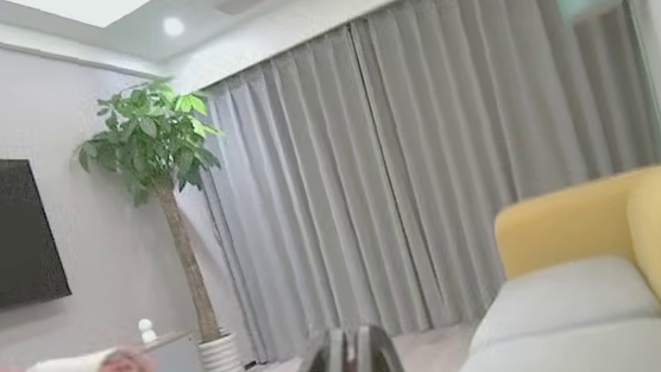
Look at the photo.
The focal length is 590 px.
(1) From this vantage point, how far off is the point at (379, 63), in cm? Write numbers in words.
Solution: three hundred seventy-eight centimetres
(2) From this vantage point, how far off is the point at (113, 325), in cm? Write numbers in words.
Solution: three hundred five centimetres
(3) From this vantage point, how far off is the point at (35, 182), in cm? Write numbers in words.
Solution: two hundred ninety-two centimetres
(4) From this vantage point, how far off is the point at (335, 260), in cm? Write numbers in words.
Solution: three hundred ninety centimetres
